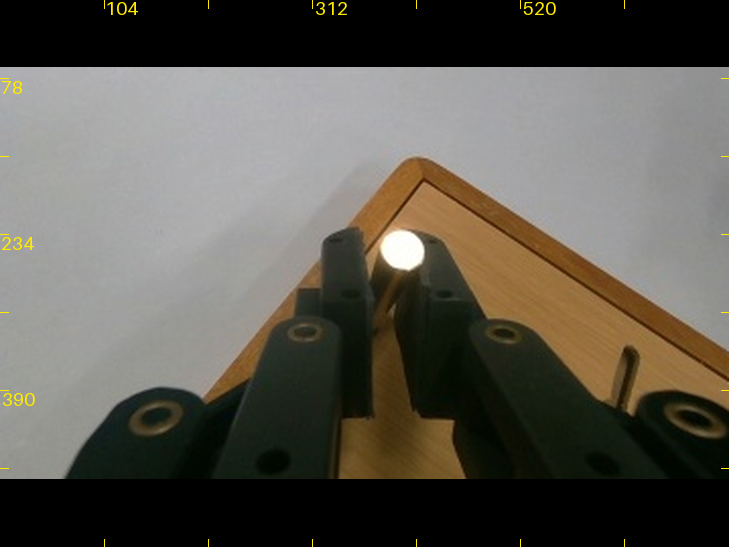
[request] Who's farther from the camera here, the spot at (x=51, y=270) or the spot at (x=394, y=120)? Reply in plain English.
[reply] The spot at (x=394, y=120) is farther.
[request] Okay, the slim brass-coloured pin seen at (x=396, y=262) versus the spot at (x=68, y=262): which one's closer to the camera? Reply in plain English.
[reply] The slim brass-coloured pin seen at (x=396, y=262), it seems.
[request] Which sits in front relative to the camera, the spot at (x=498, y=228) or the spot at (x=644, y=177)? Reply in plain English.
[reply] Closer: the spot at (x=498, y=228)
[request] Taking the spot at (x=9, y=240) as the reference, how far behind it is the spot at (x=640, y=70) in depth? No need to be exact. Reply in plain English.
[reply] 140mm more distance.
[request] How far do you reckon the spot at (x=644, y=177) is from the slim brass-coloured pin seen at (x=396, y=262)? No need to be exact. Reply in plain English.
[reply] Around 177mm, point to point.
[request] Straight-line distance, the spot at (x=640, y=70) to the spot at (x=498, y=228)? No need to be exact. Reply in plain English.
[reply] 194mm
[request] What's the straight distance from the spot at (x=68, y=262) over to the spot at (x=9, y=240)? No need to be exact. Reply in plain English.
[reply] I get 15mm.
